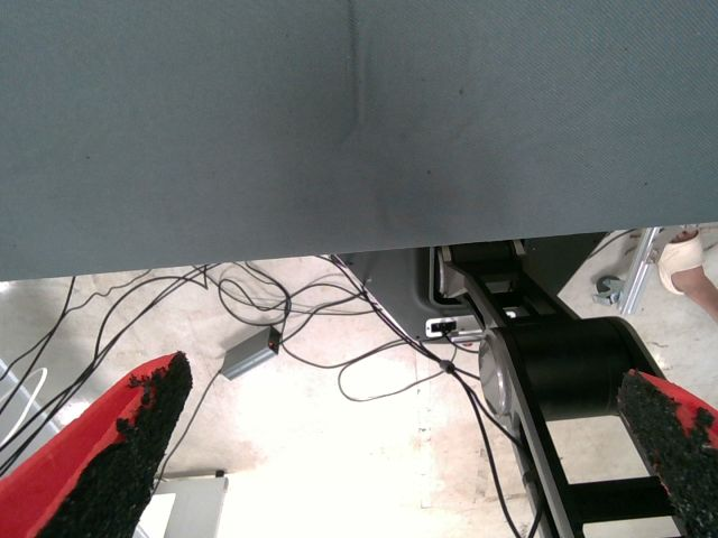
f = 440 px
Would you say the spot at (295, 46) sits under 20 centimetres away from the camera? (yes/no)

Yes.

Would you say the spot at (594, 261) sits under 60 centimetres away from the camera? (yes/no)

No.

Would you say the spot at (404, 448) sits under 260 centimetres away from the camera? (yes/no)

Yes.

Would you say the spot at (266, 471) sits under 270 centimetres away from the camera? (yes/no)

Yes.

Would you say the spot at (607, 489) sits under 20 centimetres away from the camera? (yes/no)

No.

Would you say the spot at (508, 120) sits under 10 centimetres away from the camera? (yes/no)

No.

